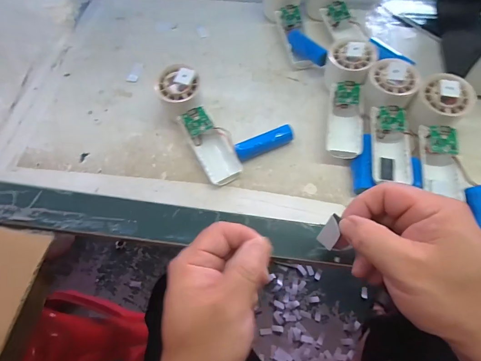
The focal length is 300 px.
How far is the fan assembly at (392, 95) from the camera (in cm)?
35.1
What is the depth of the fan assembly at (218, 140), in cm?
36.7
